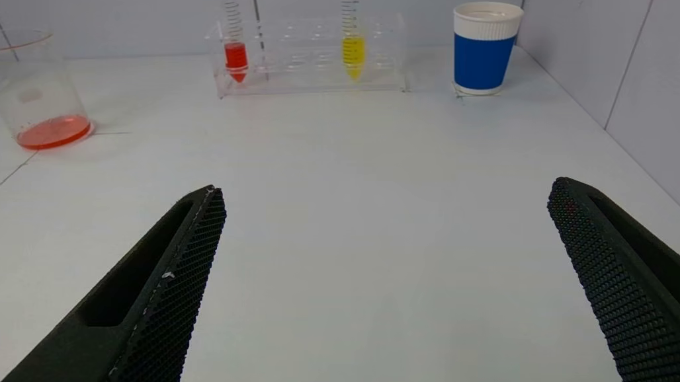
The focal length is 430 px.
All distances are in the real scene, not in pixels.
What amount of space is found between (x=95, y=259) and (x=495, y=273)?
0.288m

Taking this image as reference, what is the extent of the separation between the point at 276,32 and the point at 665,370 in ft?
2.260

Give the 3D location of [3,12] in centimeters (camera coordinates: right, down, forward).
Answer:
(-51.1, -27.0, 68.3)

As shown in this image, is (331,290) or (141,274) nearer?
(141,274)

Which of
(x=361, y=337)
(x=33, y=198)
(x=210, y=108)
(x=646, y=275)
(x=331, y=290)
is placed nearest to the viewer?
(x=646, y=275)

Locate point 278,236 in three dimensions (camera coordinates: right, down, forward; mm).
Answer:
(-47, 35, 332)

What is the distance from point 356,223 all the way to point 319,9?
441 millimetres

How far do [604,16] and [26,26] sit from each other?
31.51 inches

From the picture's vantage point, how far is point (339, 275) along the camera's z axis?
0.294 metres

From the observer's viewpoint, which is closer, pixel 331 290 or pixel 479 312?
pixel 479 312

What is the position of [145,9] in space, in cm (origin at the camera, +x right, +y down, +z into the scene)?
(-29.3, -27.3, 67.1)

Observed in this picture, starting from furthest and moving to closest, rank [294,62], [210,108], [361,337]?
[294,62], [210,108], [361,337]

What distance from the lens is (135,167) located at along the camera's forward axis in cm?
42.6

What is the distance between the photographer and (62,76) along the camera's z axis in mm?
459

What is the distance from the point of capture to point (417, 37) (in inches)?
26.79

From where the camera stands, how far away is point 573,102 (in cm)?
49.9

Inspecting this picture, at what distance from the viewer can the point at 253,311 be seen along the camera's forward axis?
10.70 inches

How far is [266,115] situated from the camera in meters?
0.506

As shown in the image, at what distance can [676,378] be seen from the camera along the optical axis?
7.1 centimetres

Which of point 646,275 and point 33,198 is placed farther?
point 33,198

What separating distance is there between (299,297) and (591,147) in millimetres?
327

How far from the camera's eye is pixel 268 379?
232 mm

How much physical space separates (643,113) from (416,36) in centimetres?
37.8
